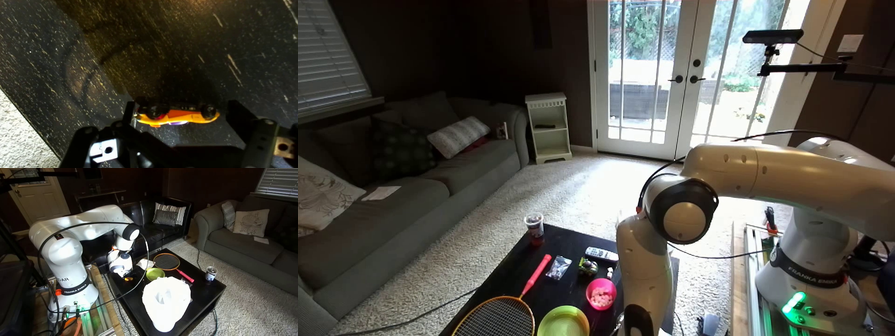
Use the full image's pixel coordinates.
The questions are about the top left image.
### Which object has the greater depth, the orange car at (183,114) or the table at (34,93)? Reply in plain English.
The table is farther.

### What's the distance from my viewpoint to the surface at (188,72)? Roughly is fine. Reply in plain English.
Approximately 164 mm.

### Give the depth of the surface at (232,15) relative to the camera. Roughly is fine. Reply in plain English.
The depth is 159 mm.

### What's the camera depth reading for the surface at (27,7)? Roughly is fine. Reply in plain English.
I'd say 155 mm.

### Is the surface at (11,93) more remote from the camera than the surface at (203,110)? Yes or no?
Yes.

